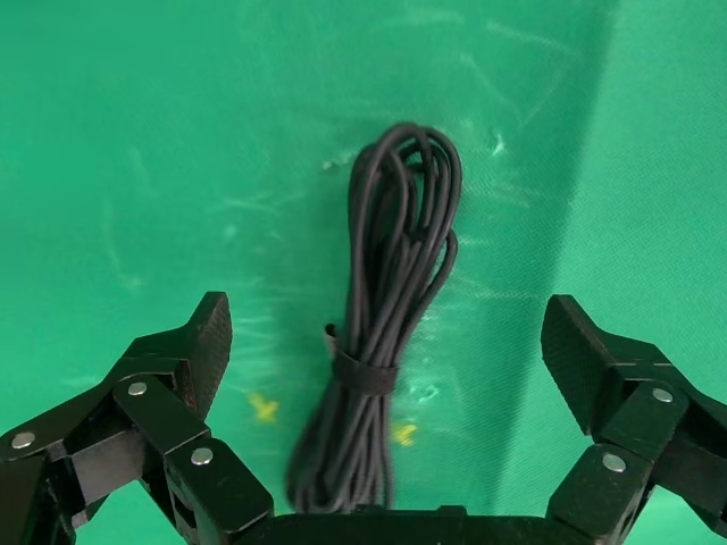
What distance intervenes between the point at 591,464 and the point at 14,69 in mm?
235

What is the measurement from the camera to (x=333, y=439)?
8.32 inches

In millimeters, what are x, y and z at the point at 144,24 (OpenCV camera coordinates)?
(-83, -94, 186)

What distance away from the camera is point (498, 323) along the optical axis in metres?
0.21

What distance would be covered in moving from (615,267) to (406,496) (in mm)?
138

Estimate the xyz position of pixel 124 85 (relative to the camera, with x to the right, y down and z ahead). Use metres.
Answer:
(-0.093, -0.073, 0.192)

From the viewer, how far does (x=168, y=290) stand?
8.29 inches

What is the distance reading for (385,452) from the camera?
218 mm

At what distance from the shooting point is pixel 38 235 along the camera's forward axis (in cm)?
20.7

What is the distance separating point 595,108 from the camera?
0.19 m

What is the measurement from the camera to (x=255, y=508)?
75 millimetres

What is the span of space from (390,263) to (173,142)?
9.9 cm

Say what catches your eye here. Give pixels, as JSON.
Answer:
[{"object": "data cable", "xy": [390, 308]}]

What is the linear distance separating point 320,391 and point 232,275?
2.52 inches

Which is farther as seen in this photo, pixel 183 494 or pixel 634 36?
pixel 634 36

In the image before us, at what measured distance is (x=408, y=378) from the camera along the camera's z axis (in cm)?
21.6
